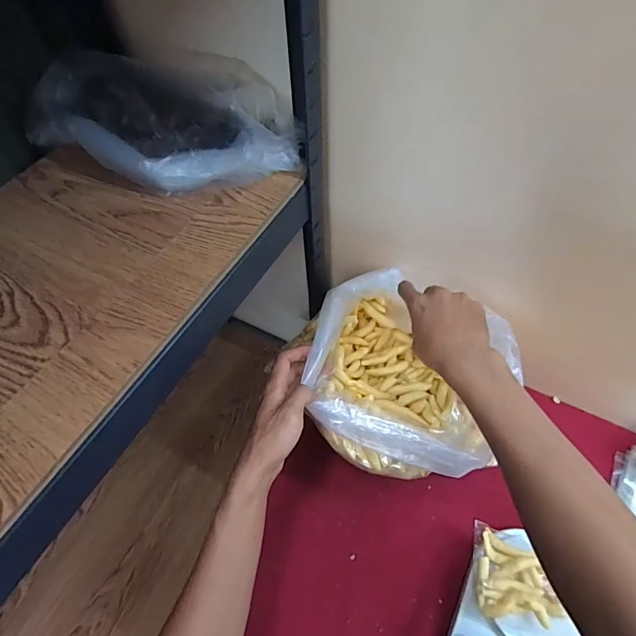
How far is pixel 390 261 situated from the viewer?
55.0cm

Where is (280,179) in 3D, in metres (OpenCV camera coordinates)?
(-0.041, -0.149, 0.433)

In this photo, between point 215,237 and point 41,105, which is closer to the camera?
point 215,237

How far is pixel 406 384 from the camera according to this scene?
49.4 cm

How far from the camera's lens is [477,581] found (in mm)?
448

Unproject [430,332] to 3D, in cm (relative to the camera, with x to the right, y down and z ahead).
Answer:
(11.3, 1.5, 40.9)

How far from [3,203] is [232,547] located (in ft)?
1.41

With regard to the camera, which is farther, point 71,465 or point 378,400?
point 378,400

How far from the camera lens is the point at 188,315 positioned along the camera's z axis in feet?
1.11

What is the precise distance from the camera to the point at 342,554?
49.8 centimetres

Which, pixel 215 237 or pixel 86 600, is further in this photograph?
pixel 86 600

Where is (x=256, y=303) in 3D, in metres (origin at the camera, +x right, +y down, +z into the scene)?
(-0.135, -0.031, 0.878)

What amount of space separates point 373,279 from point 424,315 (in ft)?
0.43

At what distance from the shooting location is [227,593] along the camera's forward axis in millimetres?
350

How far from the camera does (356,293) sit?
0.52 meters

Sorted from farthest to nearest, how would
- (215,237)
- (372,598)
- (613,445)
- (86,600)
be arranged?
(86,600), (613,445), (372,598), (215,237)

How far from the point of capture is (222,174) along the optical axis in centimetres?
41.4

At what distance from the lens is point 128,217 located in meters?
0.42

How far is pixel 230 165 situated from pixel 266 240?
0.09 meters

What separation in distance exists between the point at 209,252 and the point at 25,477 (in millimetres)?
224

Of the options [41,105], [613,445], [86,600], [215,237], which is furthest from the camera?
[86,600]

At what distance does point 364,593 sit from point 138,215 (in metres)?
0.50

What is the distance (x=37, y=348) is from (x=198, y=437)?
0.50 m
